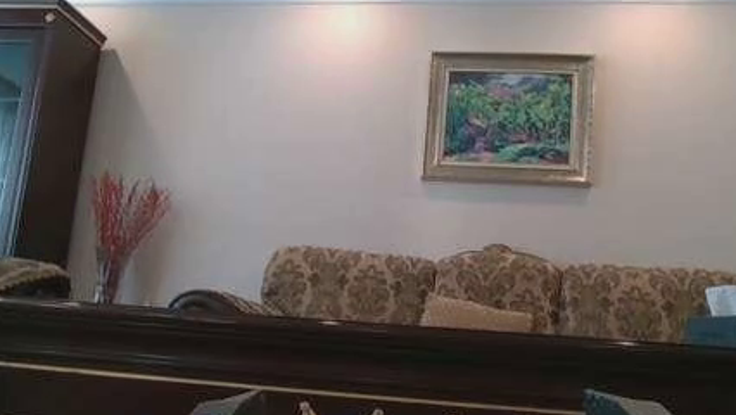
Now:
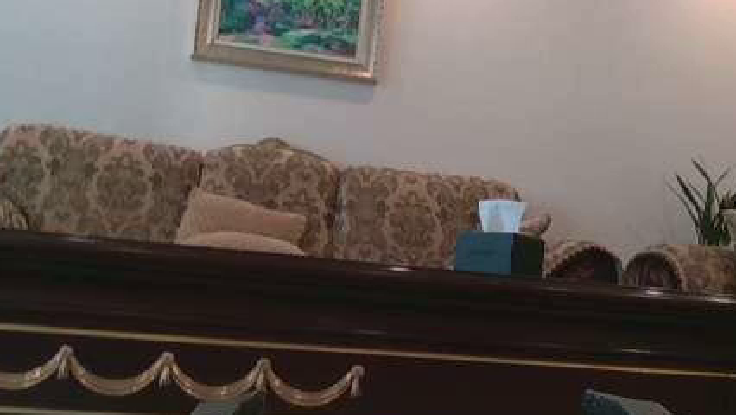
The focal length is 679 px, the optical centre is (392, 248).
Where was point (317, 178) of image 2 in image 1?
[540, 278]
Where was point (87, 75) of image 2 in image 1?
[336, 201]
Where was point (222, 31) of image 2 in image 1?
[446, 154]
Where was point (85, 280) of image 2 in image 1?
[392, 358]
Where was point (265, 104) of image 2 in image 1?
[487, 214]
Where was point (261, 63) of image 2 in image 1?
[482, 177]
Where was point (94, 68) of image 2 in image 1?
[342, 195]
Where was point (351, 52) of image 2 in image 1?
[564, 160]
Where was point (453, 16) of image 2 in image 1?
[662, 116]
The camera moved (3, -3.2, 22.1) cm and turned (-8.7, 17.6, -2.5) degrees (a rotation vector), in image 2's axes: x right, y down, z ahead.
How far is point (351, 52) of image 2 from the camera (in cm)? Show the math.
Match in image 1: (564, 160)
Lens distortion: small
Corrected for the turn = (564, 160) rotated by (8.7, -17.6, 2.5) degrees = (359, 59)
Shift in x = 359 - 351 = 8 px, too small to triangulate
Depth by eye: about 299.2 cm
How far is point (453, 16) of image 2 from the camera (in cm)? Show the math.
Match in image 1: (662, 116)
Lens distortion: small
Corrected for the turn = (662, 116) rotated by (8.7, -17.6, 2.5) degrees = (453, 25)
Shift in y = 25 - 16 = 9 px, too small to triangulate
Depth by eye: about 308.4 cm
